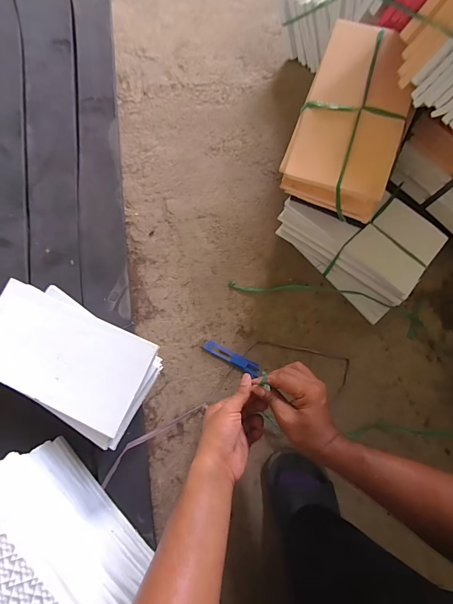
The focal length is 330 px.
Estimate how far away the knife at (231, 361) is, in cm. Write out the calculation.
Edge pixels: (204, 342), (260, 374)
True span across the view ≈ 13.3 cm
Span in the image = √((260 − 204)² + (374 − 342)²) = 64 px
Distance from the camera = focal length × true span ÷ span in the image = 330 × 13.3 ÷ 64 = 68.6 cm
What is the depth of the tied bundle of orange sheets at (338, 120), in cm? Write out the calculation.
Edge pixels: (389, 29), (321, 207)
True span across the view ≈ 31.8 cm
Span in the image = √((389 − 321)² + (207 − 29)²) = 191 px
Distance from the camera = focal length × true span ÷ span in the image = 330 × 31.8 ÷ 191 = 54.9 cm
